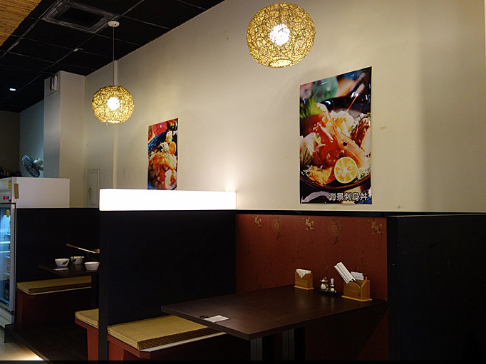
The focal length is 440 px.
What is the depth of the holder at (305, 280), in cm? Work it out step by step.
Edge pixels: (303, 269), (303, 289)
Physical span: about 14.4 cm
Apparent span = 289 - 269 = 20 px
Depth = focal length * physical span / apparent span = 440 * 14.4 / 20 = 316.8 cm
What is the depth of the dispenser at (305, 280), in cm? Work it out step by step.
Edge pixels: (303, 269), (303, 289)
Physical span: about 14.4 cm
Apparent span = 289 - 269 = 20 px
Depth = focal length * physical span / apparent span = 440 * 14.4 / 20 = 316.8 cm
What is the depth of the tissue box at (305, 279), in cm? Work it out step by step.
Edge pixels: (304, 269), (304, 289)
Physical span: about 14.4 cm
Apparent span = 289 - 269 = 20 px
Depth = focal length * physical span / apparent span = 440 * 14.4 / 20 = 316.8 cm
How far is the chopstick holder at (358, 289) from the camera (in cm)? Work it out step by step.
Edge pixels: (343, 291), (370, 291)
Physical span: about 17.5 cm
Apparent span = 370 - 343 = 27 px
Depth = focal length * physical span / apparent span = 440 * 17.5 / 27 = 285.2 cm
